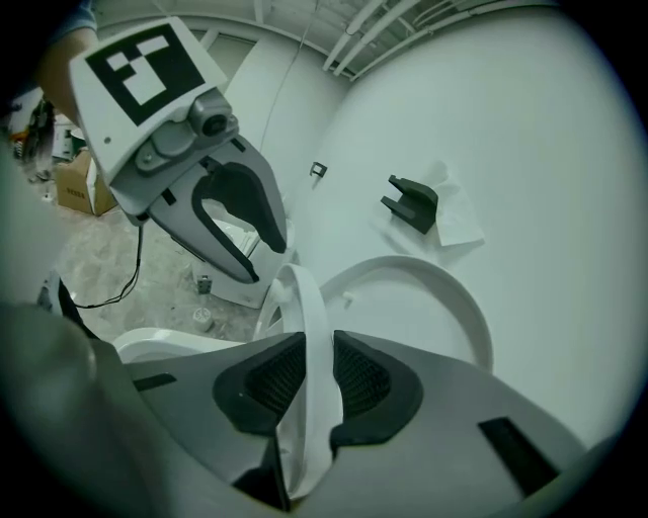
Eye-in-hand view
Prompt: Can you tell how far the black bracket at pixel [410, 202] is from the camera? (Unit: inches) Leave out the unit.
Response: 16.8

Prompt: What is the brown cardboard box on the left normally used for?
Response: It is normally used for storing or shipping things.

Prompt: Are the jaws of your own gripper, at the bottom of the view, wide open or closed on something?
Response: They are closed on a white curved strip.

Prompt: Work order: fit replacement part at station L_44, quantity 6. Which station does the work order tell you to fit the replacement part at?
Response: Station L_44

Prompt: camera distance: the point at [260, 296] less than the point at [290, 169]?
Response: Yes.

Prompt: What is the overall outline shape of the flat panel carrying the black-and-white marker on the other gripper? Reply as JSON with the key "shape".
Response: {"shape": "square"}

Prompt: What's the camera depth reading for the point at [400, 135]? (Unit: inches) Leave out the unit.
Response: 21.0

